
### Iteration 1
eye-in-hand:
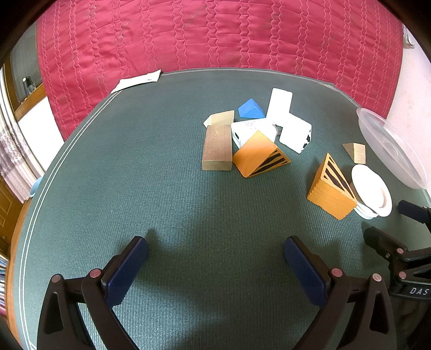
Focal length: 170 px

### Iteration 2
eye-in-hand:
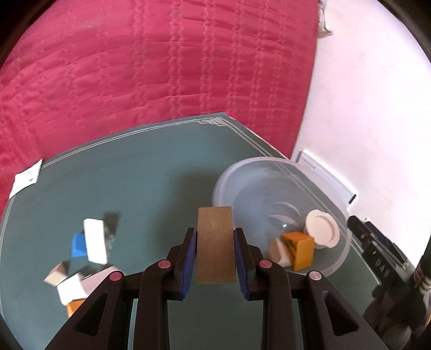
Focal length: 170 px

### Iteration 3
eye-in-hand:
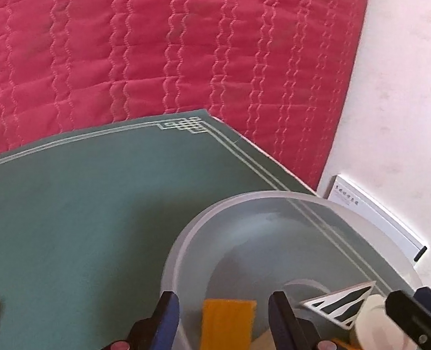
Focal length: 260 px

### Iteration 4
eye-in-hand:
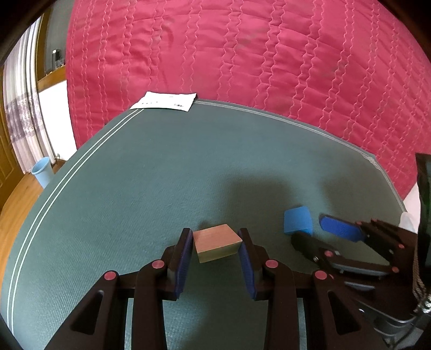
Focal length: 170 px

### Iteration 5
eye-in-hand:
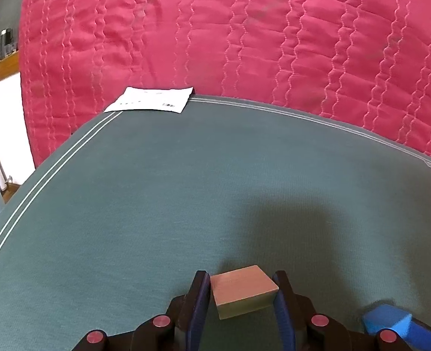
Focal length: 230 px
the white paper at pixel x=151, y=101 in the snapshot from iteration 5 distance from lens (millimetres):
400
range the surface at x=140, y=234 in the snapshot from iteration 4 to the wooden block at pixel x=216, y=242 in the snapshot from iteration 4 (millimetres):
77
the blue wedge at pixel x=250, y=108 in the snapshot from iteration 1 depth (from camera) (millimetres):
204
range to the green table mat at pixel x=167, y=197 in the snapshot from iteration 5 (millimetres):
212
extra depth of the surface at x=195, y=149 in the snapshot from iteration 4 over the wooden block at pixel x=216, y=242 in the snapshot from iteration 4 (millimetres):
127
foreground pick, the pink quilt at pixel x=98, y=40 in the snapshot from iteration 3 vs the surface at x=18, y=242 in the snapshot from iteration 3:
surface at x=18, y=242 in the snapshot from iteration 3
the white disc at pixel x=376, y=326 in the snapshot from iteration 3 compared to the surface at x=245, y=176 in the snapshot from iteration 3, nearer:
white disc at pixel x=376, y=326 in the snapshot from iteration 3
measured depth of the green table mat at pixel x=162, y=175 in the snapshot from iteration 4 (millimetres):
195
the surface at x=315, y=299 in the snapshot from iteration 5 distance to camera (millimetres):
134
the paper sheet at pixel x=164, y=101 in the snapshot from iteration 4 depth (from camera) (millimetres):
350
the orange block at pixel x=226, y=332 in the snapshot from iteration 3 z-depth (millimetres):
129
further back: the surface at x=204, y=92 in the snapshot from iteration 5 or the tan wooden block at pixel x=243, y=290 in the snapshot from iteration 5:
surface at x=204, y=92 in the snapshot from iteration 5
